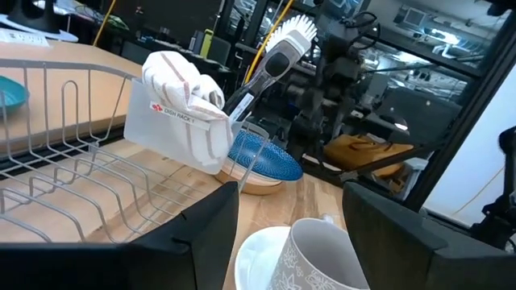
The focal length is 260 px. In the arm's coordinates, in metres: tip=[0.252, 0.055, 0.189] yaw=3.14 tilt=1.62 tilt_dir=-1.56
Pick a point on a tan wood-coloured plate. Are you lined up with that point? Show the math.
Tan wood-coloured plate: pixel (260, 181)
Spot straight below the gripper: below the picture
Error right in the picture ≈ 0.047 m
Error up in the picture ≈ 0.382 m
Picture right, in the arm's axes = (cos(yaw), sin(yaw)) = (cos(3.14), sin(3.14)) = (-1.000, 0.002)
Picture up, in the arm's axes = (-sin(yaw), cos(yaw)) = (-0.002, -1.000)
Move = error right × picture right + error up × picture up = 0.047 × (-1.000, 0.002) + 0.382 × (-0.002, -1.000) = (-0.048, -0.382) m
New position = tip + move = (0.252, 0.055) + (-0.048, -0.382) = (0.204, -0.327) m
Distance to move = √((-0.048)² + (-0.382)²) = 0.385 m
Lined up (within 0.02 m)? 0.385 ≥ 0.02, so no
